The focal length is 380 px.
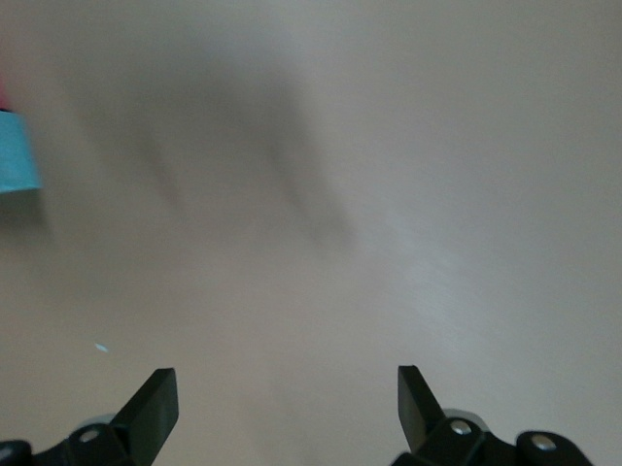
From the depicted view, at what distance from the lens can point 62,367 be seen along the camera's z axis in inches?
13.28

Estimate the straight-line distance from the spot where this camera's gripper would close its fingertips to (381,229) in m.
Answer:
0.167

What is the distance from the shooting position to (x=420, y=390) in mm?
126

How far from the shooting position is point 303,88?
11.27 inches

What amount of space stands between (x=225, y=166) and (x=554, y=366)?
0.324 m

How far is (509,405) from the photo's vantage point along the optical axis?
32.8cm

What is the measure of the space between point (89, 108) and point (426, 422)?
31.7 cm

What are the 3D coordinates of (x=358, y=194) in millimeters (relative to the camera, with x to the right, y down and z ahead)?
(36, -32, 299)

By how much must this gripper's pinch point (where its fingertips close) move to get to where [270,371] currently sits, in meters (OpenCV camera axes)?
(-0.027, 0.061, 0.166)

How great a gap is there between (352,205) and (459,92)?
11.7cm

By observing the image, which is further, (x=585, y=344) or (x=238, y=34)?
(x=585, y=344)

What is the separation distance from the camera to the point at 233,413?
0.339 metres

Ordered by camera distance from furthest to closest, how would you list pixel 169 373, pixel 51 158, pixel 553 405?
pixel 553 405 → pixel 51 158 → pixel 169 373

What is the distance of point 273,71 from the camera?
0.285 metres

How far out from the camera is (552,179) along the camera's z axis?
0.957ft

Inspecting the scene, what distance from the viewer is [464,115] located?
28.6 centimetres

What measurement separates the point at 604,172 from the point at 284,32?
0.269m

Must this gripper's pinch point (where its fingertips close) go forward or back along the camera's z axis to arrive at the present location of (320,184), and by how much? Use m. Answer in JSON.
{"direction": "forward", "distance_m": 0.135}

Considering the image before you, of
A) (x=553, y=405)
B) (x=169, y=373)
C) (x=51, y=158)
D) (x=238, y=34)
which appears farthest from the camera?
(x=553, y=405)

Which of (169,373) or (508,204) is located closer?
(169,373)

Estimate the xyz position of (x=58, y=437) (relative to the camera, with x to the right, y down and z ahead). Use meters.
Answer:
(-0.239, 0.191, 0.350)

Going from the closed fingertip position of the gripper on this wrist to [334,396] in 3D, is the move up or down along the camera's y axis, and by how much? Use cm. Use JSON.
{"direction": "down", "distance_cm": 8.4}

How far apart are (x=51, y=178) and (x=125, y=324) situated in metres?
0.137

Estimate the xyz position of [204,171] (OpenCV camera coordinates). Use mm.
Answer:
(-87, -51, 300)

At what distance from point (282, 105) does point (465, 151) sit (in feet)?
0.479

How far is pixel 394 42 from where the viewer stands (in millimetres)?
278

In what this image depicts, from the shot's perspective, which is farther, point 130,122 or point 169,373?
point 130,122
